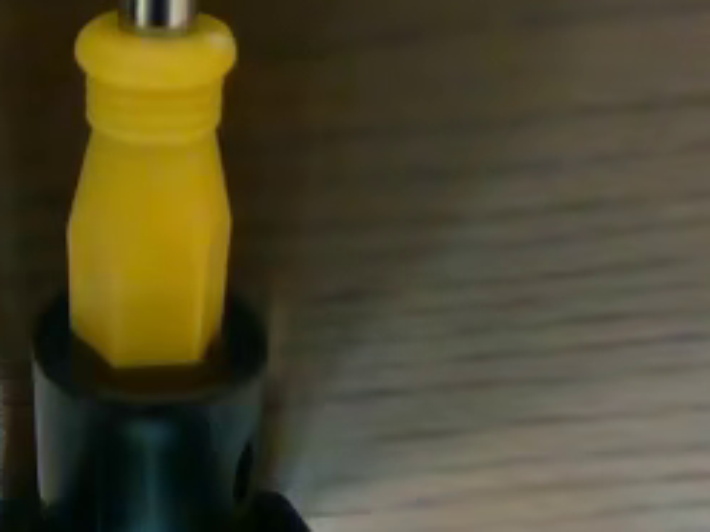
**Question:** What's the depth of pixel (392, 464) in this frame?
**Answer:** 4.0 in

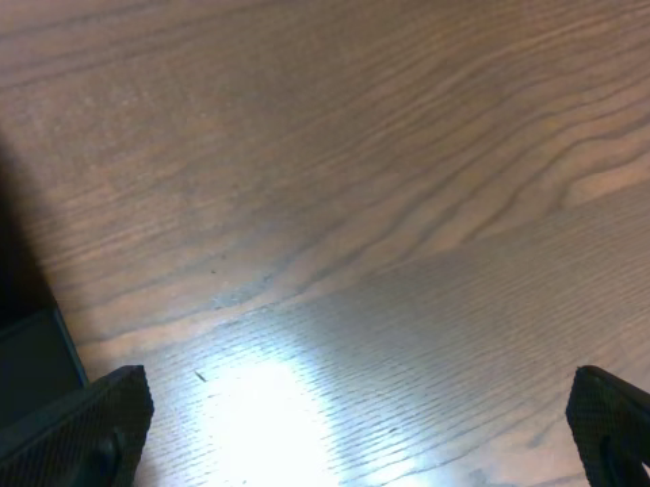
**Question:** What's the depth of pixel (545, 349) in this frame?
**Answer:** 12.9 in

